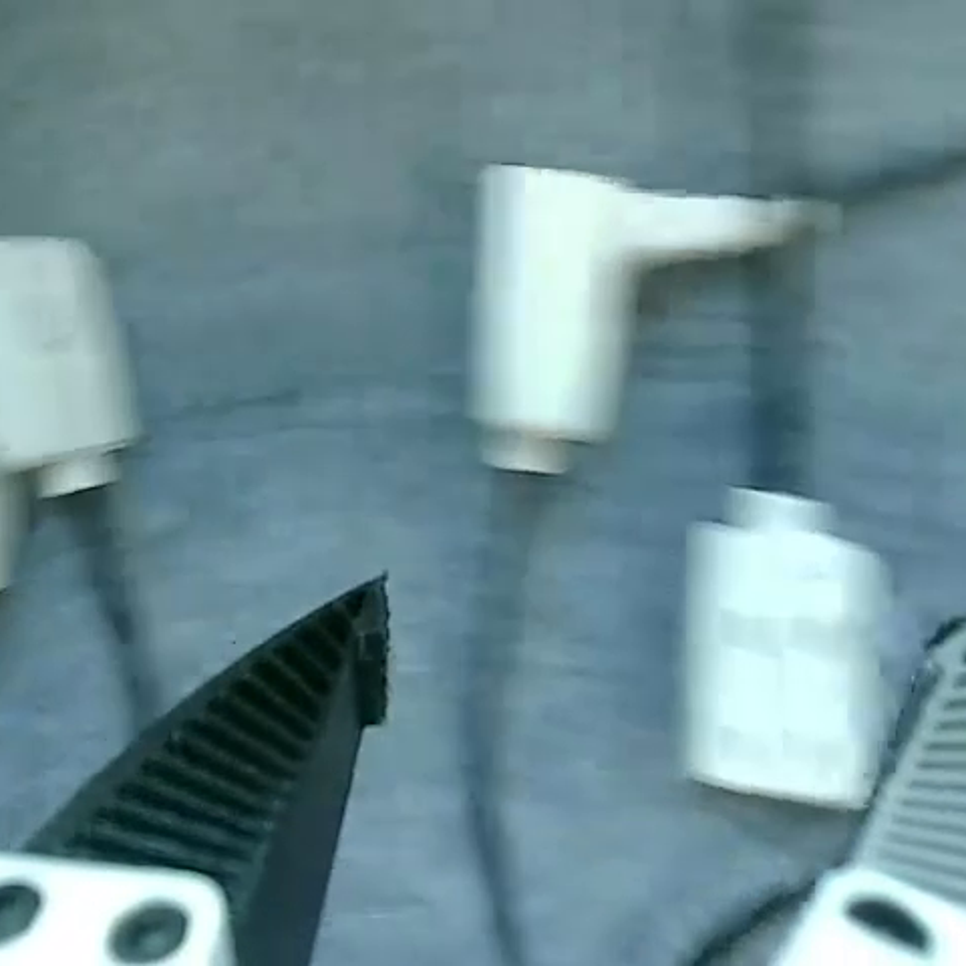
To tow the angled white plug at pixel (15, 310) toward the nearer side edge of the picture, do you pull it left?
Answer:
yes
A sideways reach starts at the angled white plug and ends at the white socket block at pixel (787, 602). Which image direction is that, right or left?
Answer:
right
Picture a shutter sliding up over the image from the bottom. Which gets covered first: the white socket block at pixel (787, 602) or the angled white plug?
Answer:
the white socket block
